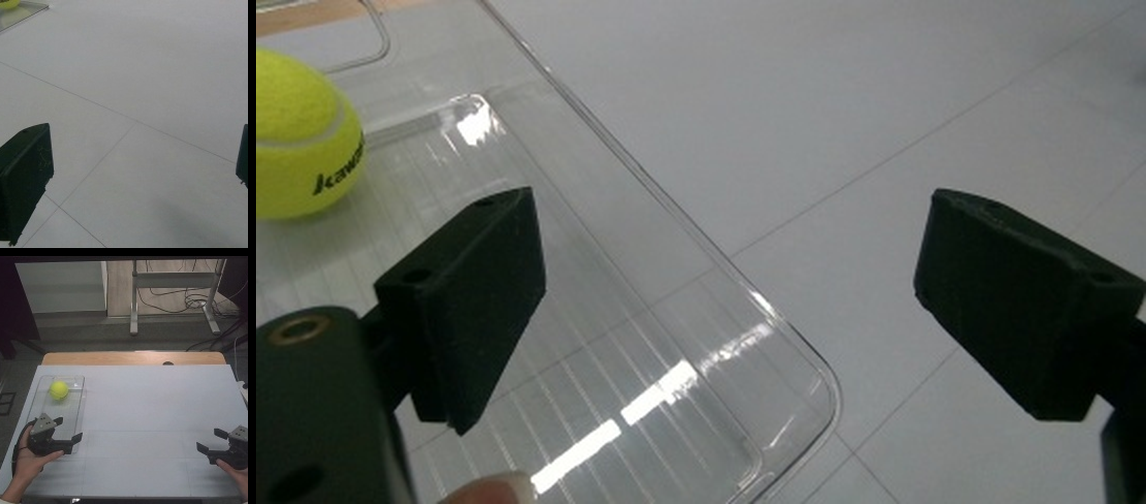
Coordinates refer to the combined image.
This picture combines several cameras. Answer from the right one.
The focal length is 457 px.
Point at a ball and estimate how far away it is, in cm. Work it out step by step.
Pixel: (298, 134)
Opposite edges: (309, 68), (309, 212)
Size in the image = 212 - 68 = 144 px
Physical size ≈ 5.7 cm
Distance = focal length × physical size / size in the image = 457 × 5.7 / 144 = 18.1 cm
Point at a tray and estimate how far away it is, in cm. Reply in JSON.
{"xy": [604, 316], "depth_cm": 18.4}
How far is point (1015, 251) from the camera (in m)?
0.074
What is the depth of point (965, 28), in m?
0.364
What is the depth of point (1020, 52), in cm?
35.0
